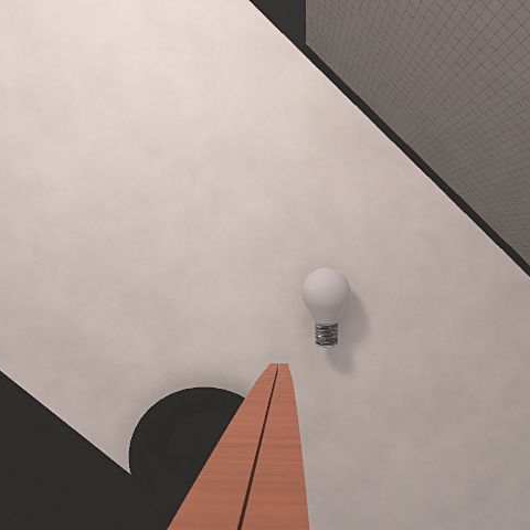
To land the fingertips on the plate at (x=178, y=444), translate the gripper 14.1 cm to the left, 18.8 cm down and 20.4 cm forward.
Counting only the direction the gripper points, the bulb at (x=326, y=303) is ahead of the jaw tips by 16.1 cm.
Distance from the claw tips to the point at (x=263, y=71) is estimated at 32.0 cm.
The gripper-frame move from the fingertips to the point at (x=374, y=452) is 9.5 cm to the right, 20.4 cm down and 21.1 cm forward.
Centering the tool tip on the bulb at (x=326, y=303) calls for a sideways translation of 3.1 cm to the right.
